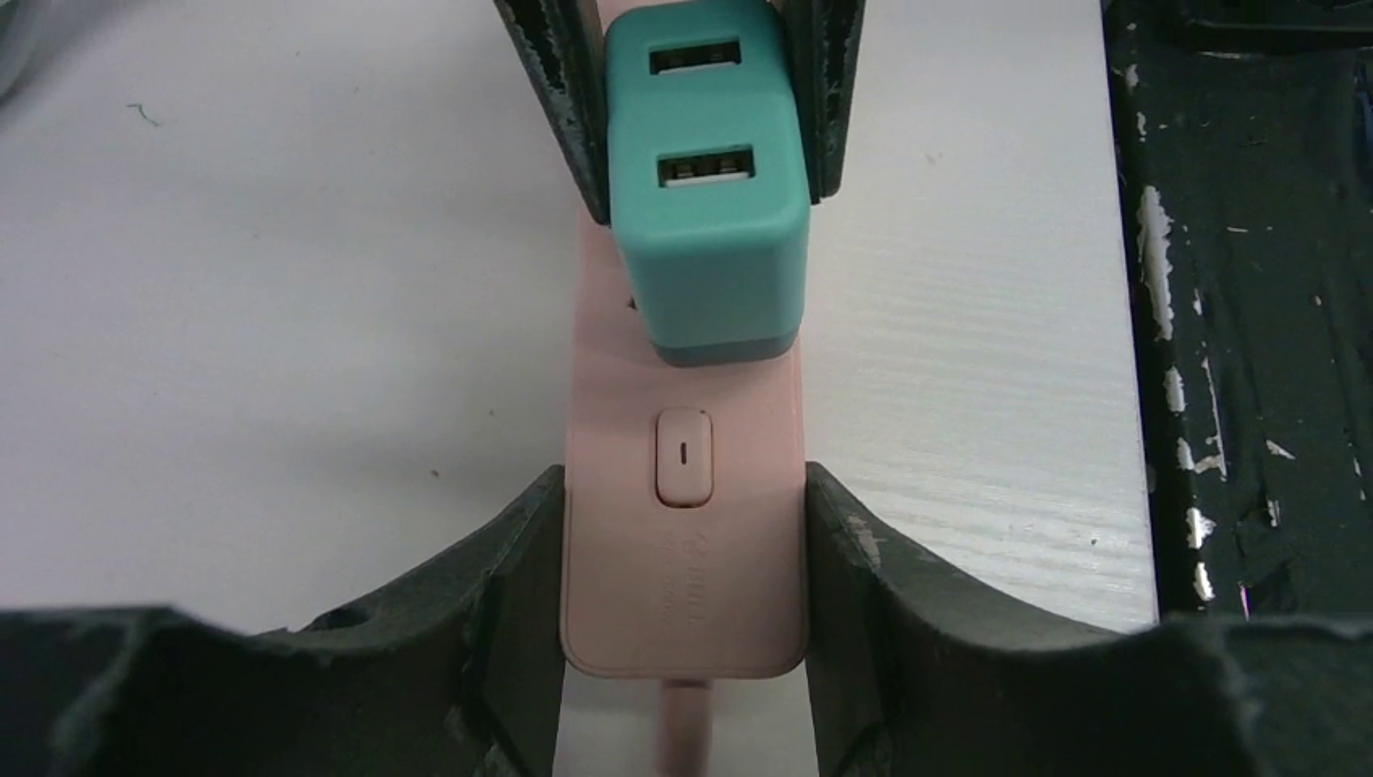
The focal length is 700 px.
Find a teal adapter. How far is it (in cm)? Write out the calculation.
Pixel: (708, 154)
Edges: (611, 186), (807, 179)
Span in the image = √((807 - 611)² + (186 - 179)²) = 196 px
True span ≈ 2.5 cm
Depth = focal length · true span / span in the image = 700 · 2.5 / 196 = 8.9 cm
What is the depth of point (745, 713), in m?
0.152
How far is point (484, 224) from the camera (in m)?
0.205
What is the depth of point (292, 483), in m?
0.178
